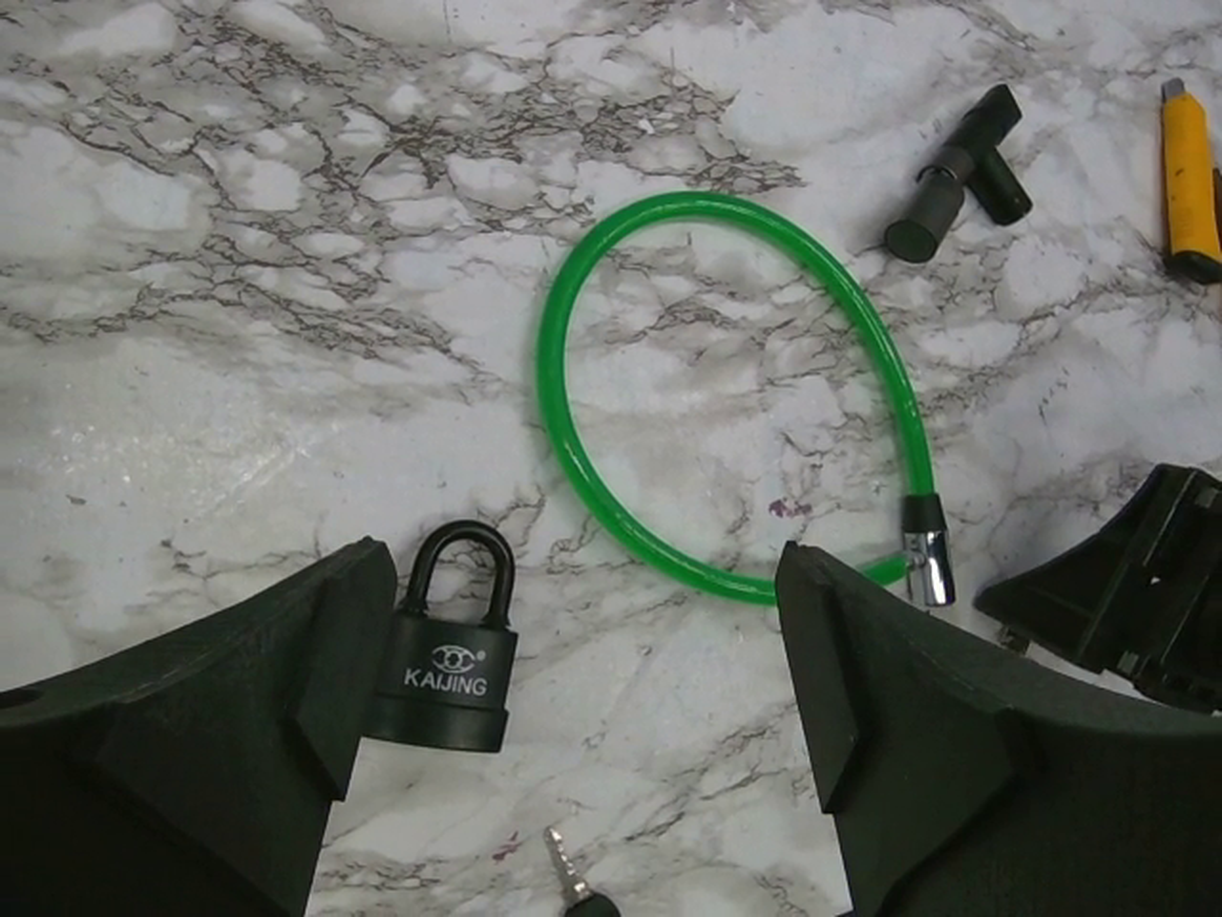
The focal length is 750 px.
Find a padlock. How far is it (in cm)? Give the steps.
Pixel: (443, 679)
Endpoints: (431, 745), (486, 523)
Apparent size = sqrt((486 - 431)^2 + (745 - 523)^2) = 229 px
Real size ≈ 8.8 cm
Depth = focal length * real size / apparent size = 750 * 8.8 / 229 = 28.8 cm
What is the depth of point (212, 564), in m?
0.285
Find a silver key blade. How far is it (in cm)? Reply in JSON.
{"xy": [575, 887], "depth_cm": 32.9}
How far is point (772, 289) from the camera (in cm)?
38.1
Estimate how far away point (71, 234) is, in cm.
27.3
